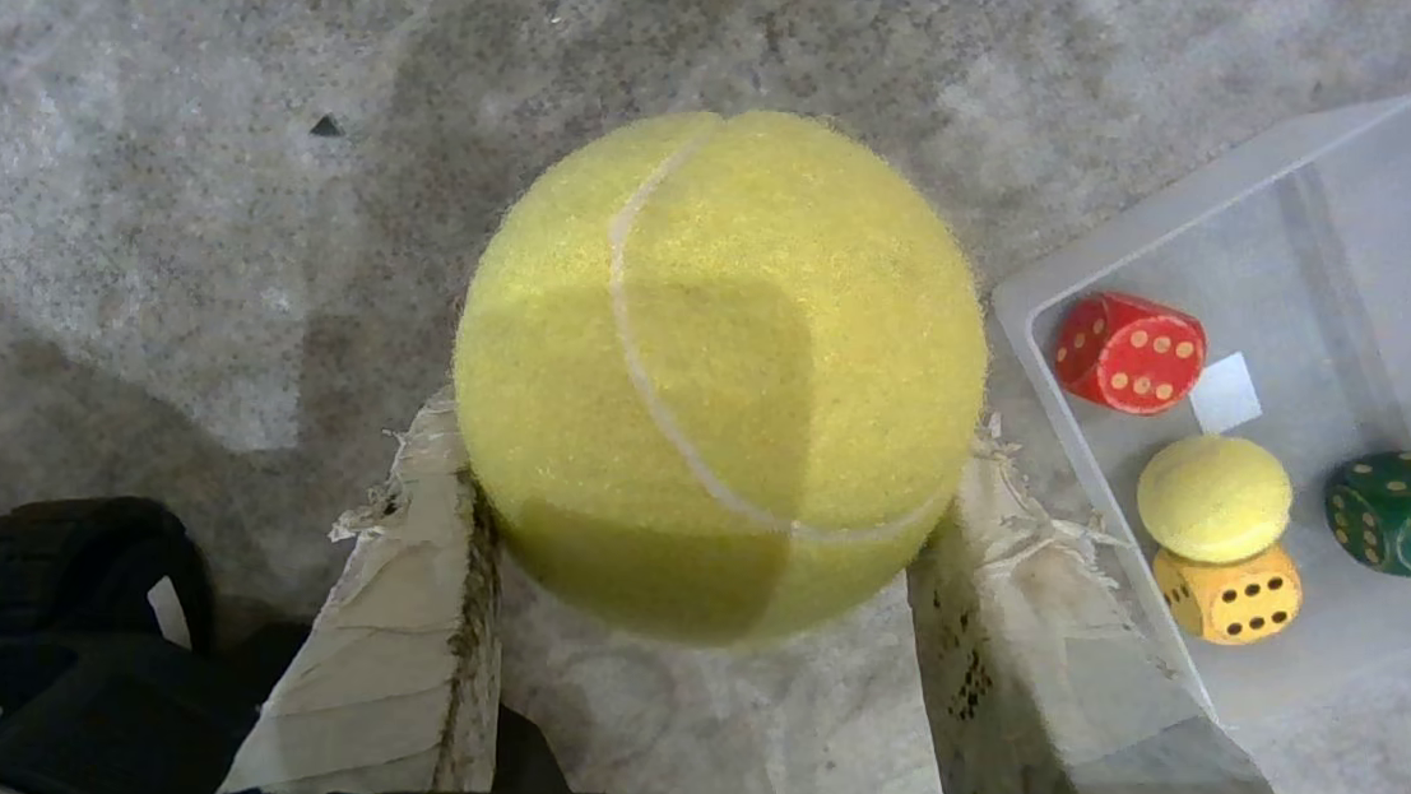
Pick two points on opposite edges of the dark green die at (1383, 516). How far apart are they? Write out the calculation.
Actual size ≈ 6.4 cm
Edges: (1383, 451), (1383, 572)
Size in pixels = 572 − 451 = 121 px
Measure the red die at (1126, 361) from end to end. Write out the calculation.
Actual size ≈ 5.3 cm
Edges: (1113, 409), (1145, 298)
Size in pixels = √((1145 − 1113)² + (409 − 298)²) = 116 px
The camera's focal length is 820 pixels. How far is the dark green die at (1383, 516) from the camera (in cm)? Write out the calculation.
Distance = focal length × actual size / size in pixels = 820 × 6.4 / 121 = 43.4 cm
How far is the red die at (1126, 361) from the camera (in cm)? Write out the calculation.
Distance = focal length × actual size / size in pixels = 820 × 5.3 / 116 = 37.5 cm
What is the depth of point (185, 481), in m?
0.475
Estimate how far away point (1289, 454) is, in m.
0.442
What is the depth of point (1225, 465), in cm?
39.0
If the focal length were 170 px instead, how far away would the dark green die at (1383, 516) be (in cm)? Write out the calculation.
Distance = focal length × actual size / size in pixels = 170 × 6.4 / 121 = 9.0 cm
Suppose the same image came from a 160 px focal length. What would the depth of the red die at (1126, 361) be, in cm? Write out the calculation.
Distance = focal length × actual size / size in pixels = 160 × 5.3 / 116 = 7.3 cm
